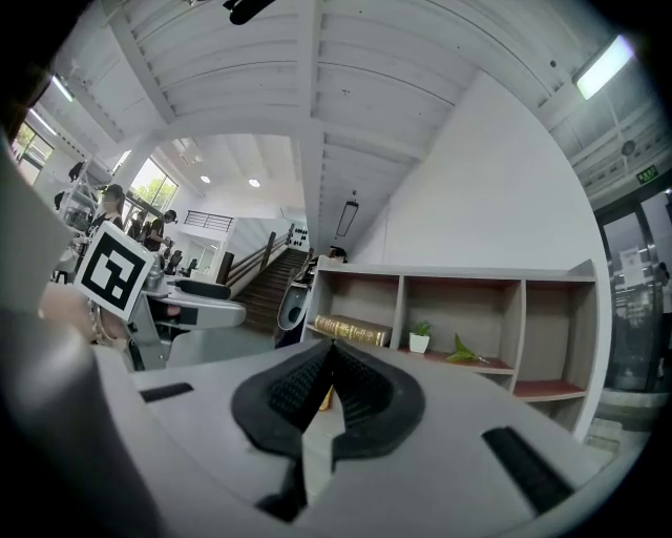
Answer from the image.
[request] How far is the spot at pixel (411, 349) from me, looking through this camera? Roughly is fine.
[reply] 38 centimeters
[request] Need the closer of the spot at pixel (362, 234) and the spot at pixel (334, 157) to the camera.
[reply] the spot at pixel (334, 157)
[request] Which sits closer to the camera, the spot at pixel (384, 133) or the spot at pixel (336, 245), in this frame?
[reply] the spot at pixel (384, 133)
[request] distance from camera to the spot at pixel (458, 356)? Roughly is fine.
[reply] 31 centimeters
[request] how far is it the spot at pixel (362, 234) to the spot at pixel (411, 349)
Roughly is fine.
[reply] 356 centimeters
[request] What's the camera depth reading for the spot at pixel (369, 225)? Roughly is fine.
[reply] 331 centimeters
